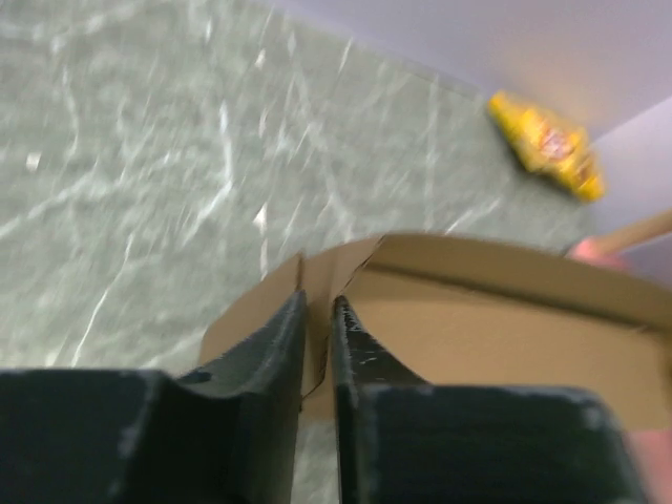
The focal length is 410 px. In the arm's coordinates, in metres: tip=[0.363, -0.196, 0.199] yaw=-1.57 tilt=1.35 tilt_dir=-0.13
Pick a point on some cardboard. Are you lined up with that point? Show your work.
Cardboard: at (479, 312)
Spot straight below the gripper: (318, 303)
Offset right in the picture ≈ 0.097 m
Offset up in the picture ≈ 0.016 m, after correcting for the viewing angle (in raw pixels, the point is below the landing spot)
Picture right, in the arm's axes = (cos(yaw), sin(yaw)) = (cos(-1.57), sin(-1.57)) = (0.001, -1.000)
Picture up, in the arm's axes = (-sin(yaw), cos(yaw)) = (1.000, 0.001)
Move = offset right × picture right + offset up × picture up = 0.097 × (0.001, -1.000) + 0.016 × (1.000, 0.001) = (0.016, -0.097) m
Goal = tip + move = (0.363, -0.196) + (0.016, -0.097) = (0.379, -0.293) m
Distance to move = √(0.016² + (-0.097)²) = 0.098 m
Lined up (within 0.02 m)? 0.098 ≥ 0.02, so no
